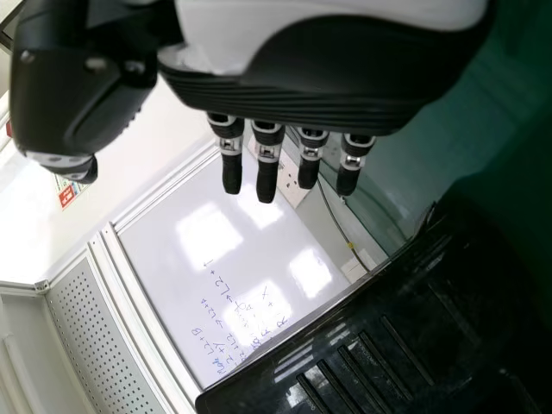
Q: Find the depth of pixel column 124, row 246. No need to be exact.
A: Approx. 35 in
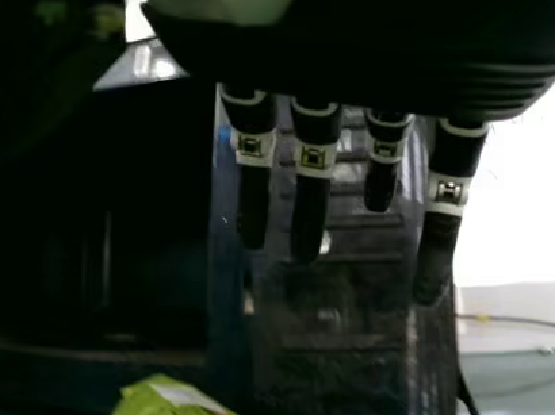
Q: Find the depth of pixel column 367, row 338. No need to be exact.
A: Approx. 9 in
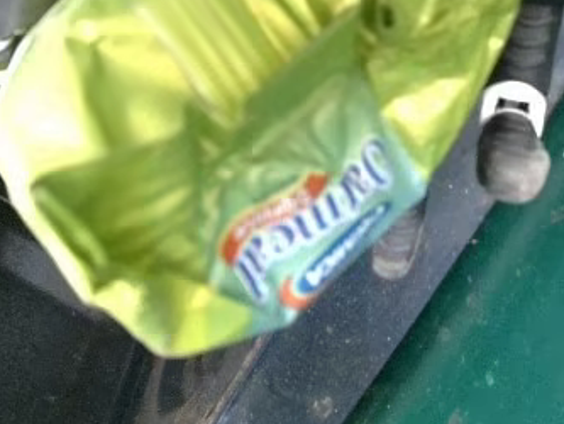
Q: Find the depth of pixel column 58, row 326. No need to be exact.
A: Approx. 16 in
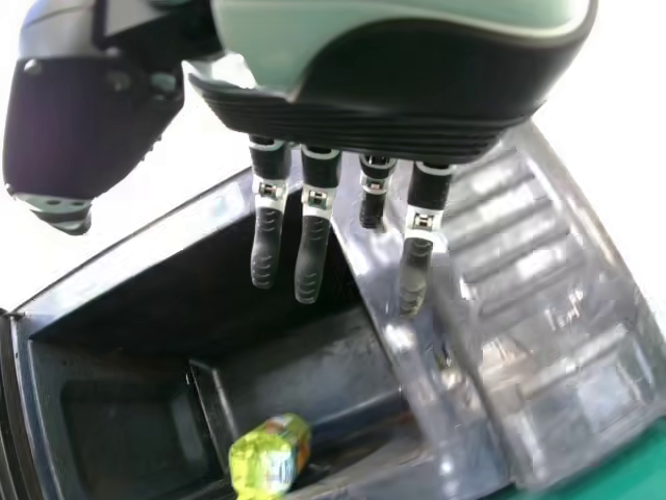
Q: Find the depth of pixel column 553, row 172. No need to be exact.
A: Approx. 8 in
